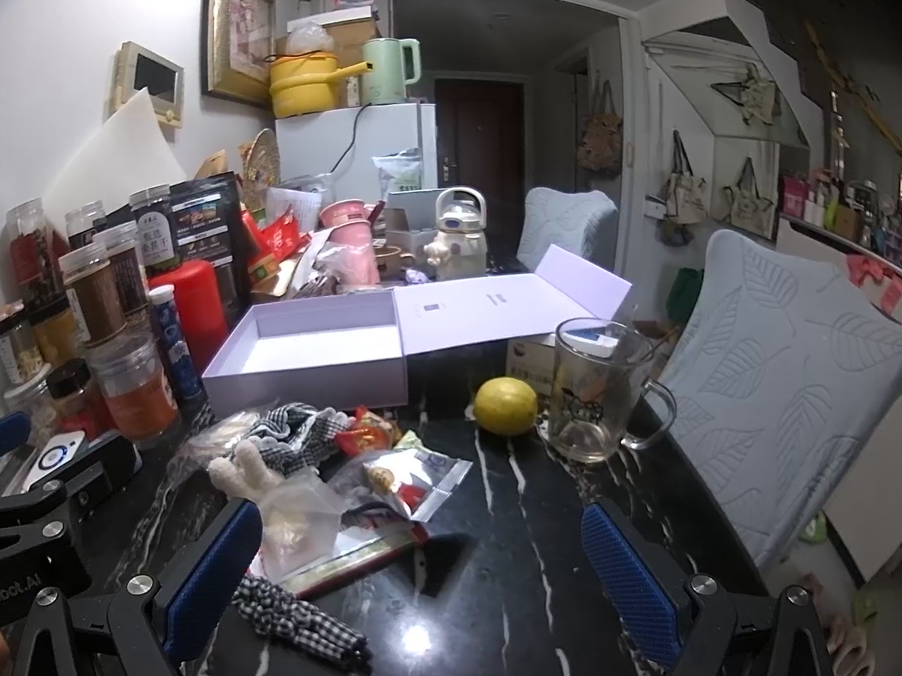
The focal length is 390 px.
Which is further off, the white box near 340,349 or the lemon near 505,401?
white box
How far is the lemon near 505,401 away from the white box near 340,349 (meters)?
0.27
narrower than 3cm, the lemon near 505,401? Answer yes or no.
No
